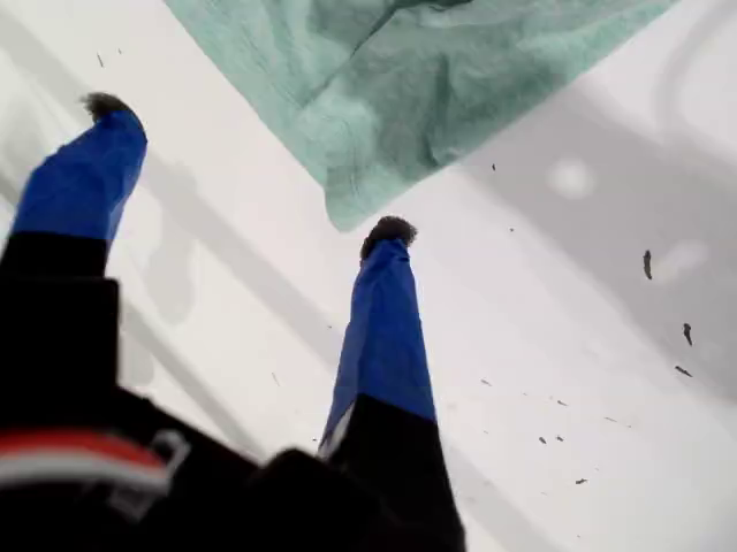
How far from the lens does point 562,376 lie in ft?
0.847

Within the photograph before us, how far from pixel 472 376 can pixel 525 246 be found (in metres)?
0.079

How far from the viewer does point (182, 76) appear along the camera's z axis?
0.288 meters

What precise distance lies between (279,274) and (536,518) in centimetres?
19.5

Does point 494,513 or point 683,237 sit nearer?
point 683,237

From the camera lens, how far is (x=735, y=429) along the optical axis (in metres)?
0.229

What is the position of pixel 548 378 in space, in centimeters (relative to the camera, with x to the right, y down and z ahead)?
(8.5, 4.7, 26.3)

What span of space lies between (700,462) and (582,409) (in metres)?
0.051

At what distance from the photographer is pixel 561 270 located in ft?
0.770

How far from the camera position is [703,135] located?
7.33 inches

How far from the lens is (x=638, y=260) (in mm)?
217

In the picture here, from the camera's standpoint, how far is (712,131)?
184 mm

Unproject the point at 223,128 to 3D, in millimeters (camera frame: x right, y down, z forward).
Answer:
(-72, -76, 289)

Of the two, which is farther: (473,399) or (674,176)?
(473,399)

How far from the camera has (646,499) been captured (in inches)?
10.54

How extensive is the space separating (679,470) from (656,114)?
15.9 cm

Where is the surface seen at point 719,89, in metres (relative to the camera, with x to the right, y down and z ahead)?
(0.110, -0.059, 0.177)

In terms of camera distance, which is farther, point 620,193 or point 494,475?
point 494,475

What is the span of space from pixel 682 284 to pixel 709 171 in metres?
0.043

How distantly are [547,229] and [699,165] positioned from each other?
57 millimetres

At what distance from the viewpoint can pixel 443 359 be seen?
0.939 ft
